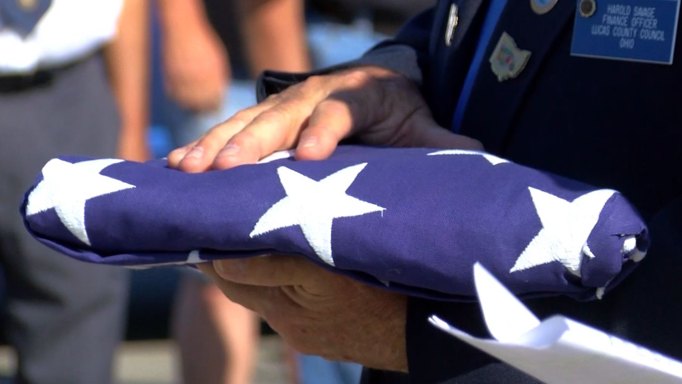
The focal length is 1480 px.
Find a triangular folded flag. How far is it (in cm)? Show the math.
Location: (350, 217)
Edge pixels: (26, 203), (647, 236)
Size in the image = sqrt((647 - 26)^2 + (236 - 203)^2) = 622 px
Actual size ≈ 36.7 cm
Distance from the camera = focal length * actual size / size in the image = 1480 * 36.7 / 622 = 87.3 cm
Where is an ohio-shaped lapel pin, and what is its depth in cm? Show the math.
Location: (507, 58)
Edge pixels: (505, 79), (508, 33)
Size in the image = sqrt((508 - 505)^2 + (79 - 33)^2) = 46 px
Actual size ≈ 3.1 cm
Distance from the camera = focal length * actual size / size in the image = 1480 * 3.1 / 46 = 99.7 cm
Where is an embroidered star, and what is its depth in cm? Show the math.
Location: (314, 206)
Edge pixels: (254, 227), (383, 208)
Size in the image = sqrt((383 - 254)^2 + (227 - 208)^2) = 130 px
Actual size ≈ 7.7 cm
Distance from the camera = focal length * actual size / size in the image = 1480 * 7.7 / 130 = 87.7 cm
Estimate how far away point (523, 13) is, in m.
0.989
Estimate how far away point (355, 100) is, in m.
1.044
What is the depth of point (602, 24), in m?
0.934
